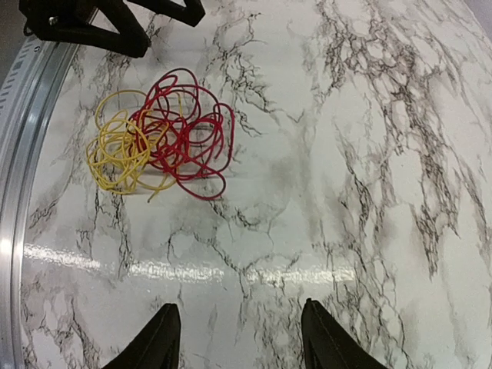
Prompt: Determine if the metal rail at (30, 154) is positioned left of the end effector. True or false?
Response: True

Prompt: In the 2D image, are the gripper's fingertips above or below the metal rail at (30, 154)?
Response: Below

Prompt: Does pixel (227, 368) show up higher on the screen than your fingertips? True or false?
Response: False

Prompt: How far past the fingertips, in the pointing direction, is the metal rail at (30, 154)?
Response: Approximately 5.9 inches

